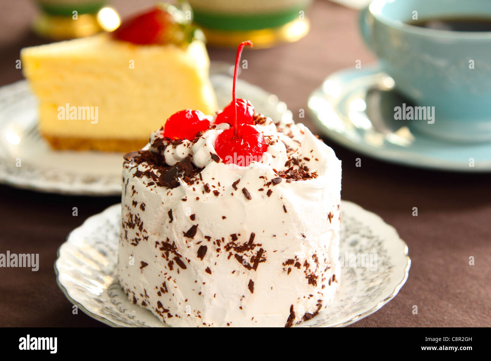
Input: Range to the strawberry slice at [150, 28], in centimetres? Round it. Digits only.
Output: 52
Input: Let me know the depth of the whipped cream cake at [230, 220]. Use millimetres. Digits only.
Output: 341
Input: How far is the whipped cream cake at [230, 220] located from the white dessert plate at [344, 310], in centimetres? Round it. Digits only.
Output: 6
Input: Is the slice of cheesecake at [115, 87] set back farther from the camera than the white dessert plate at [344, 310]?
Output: yes
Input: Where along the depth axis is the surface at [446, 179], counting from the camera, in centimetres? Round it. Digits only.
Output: 47
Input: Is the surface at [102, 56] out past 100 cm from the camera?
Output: no
